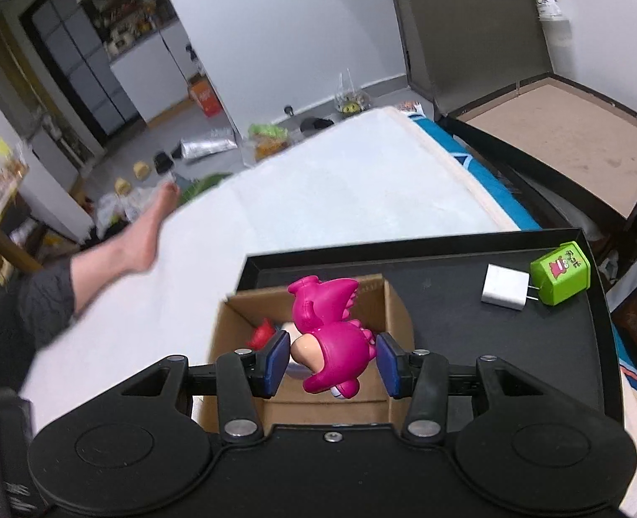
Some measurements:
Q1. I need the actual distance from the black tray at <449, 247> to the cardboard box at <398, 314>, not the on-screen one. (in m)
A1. Roughly 0.136 m.

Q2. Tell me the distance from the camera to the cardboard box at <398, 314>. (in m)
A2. Looks like 0.230 m.

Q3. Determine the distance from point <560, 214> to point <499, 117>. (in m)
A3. Around 0.256 m.

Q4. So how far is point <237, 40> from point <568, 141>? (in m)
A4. The distance is about 1.265 m.

